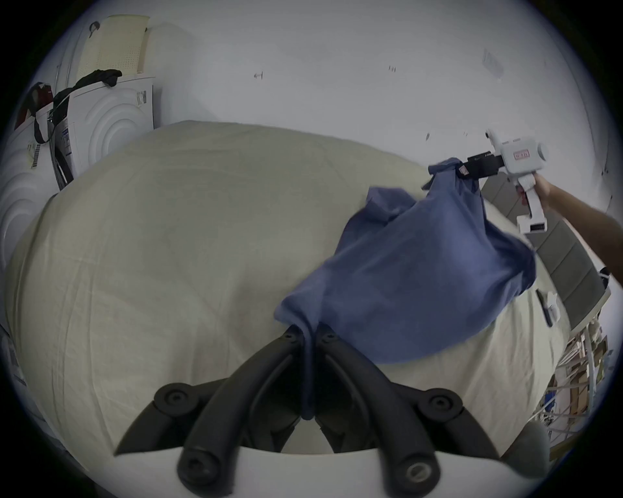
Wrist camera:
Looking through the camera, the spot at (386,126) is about 80.2cm away.
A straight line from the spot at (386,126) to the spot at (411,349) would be 105.9cm long.
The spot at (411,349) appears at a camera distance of 13.3cm.
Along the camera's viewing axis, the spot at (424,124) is 76.0cm out.
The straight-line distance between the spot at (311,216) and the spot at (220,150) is 31.1cm.
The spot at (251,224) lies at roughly 20.6cm from the camera.
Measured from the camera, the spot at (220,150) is 35.9cm away.
